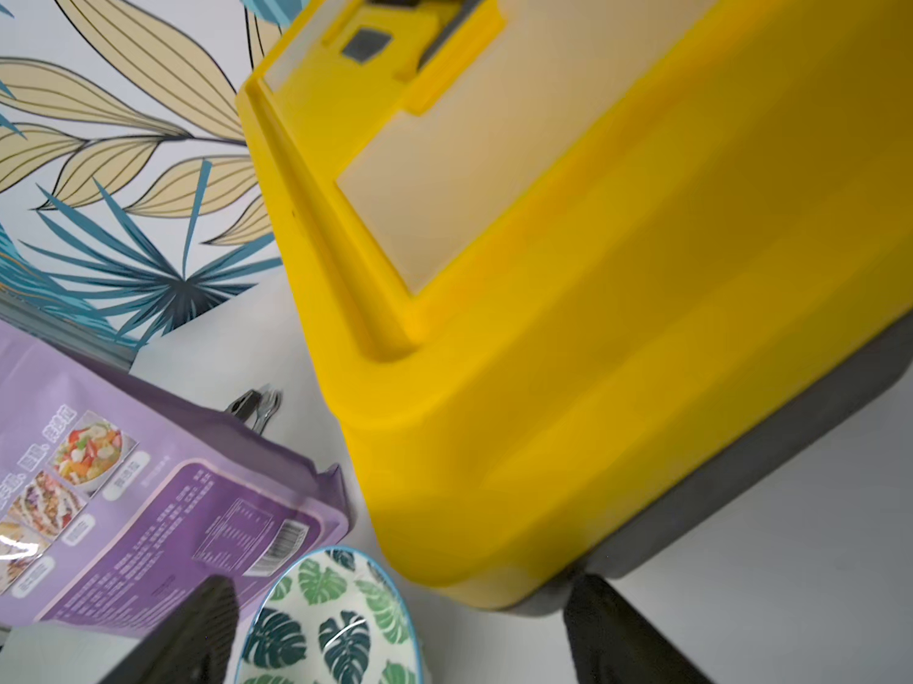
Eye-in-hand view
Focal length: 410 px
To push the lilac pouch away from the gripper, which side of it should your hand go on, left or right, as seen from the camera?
right
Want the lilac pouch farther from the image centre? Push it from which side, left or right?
right
